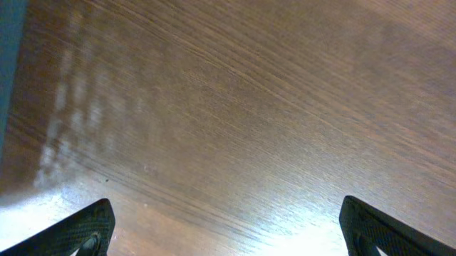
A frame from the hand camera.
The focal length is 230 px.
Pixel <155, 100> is 0 mm above the table.
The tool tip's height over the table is 145 mm.
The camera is 229 mm above the table.
